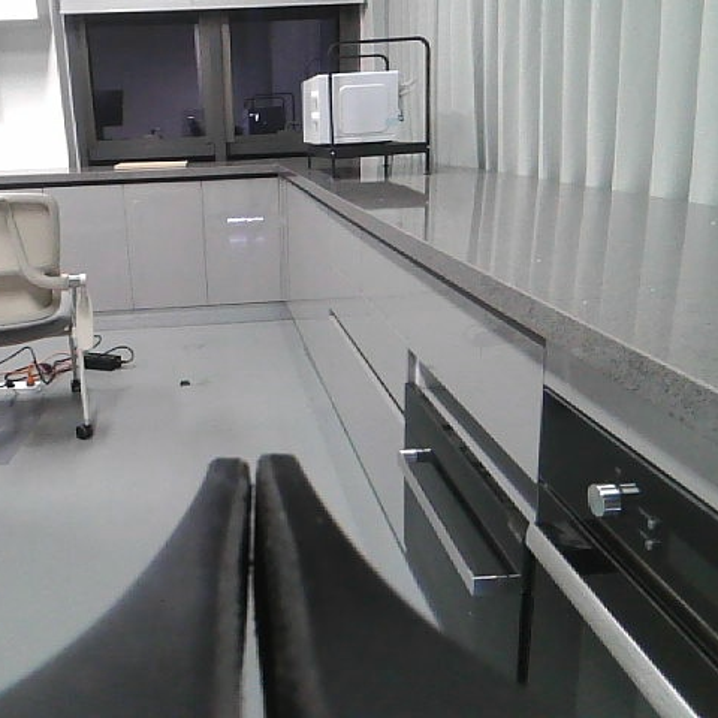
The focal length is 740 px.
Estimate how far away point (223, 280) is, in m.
3.954
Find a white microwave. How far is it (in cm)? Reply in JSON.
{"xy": [365, 103], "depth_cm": 271.7}
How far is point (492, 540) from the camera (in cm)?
105.6
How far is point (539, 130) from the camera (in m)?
2.271
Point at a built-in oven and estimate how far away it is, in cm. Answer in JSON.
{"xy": [637, 624], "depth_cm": 66.9}
